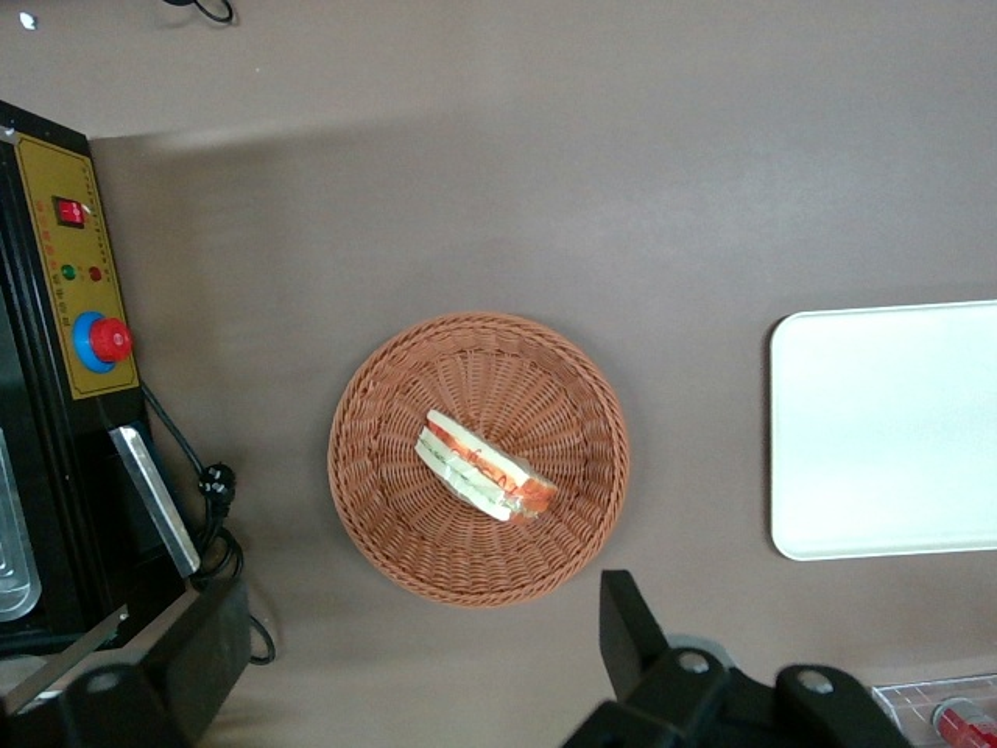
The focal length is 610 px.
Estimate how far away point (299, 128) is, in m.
0.611
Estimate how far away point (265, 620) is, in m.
0.670
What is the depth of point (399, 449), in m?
0.631
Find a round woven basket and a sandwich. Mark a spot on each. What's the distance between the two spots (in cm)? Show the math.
Round woven basket: at (384, 513), depth ≈ 62.4 cm
Sandwich: at (485, 466), depth ≈ 54.2 cm
Gap across the image ≈ 12.3 cm
Depth gap = 62.4 - 54.2 = 8.2 cm
Straight-line distance = √(gap across the image² + depth gap²) = √(12.3² + 8.2²) = 14.8 cm
